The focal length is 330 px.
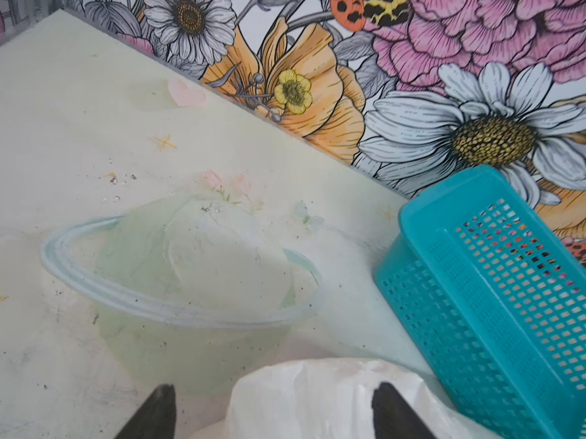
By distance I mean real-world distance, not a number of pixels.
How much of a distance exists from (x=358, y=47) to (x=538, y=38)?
0.198 m

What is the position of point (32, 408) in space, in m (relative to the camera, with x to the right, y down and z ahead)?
(-0.183, 0.124, 0.224)

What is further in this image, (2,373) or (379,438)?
(2,373)

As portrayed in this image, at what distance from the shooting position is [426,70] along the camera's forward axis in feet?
1.417

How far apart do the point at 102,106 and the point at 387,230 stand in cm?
40.0

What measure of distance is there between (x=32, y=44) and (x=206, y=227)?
0.291 meters

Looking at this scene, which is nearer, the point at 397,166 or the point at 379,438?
the point at 379,438

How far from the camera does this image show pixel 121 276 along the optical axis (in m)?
0.293

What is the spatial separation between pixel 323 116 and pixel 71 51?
341 millimetres

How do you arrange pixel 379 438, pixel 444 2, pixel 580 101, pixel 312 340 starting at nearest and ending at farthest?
pixel 379 438, pixel 312 340, pixel 444 2, pixel 580 101

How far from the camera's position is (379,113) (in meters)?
0.486

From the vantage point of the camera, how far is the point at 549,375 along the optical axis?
1.591 feet

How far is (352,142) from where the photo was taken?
1.733 feet

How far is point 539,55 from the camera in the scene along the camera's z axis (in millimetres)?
399

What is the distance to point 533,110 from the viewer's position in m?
0.445

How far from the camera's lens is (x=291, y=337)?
0.339m

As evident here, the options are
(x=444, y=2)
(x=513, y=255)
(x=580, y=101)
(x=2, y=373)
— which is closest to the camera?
(x=2, y=373)

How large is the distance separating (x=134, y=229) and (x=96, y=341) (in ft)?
0.335

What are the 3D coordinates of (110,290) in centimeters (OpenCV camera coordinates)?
(-16.1, 5.8, 28.4)

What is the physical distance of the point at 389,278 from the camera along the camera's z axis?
397mm

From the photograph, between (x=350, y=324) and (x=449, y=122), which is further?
(x=449, y=122)

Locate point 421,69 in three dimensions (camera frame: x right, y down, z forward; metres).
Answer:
(0.163, -0.180, 0.433)

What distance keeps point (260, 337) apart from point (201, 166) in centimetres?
19.9
